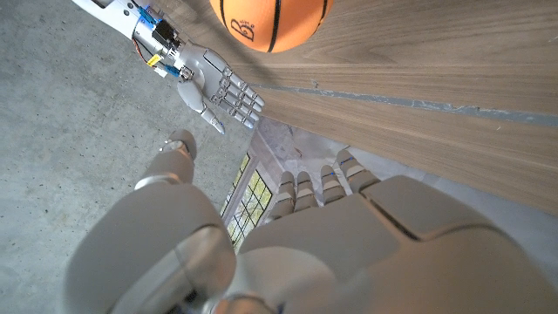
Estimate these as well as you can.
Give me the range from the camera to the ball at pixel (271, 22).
15 centimetres
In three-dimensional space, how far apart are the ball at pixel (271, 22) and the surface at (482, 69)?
22 centimetres
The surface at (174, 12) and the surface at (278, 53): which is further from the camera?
the surface at (174, 12)
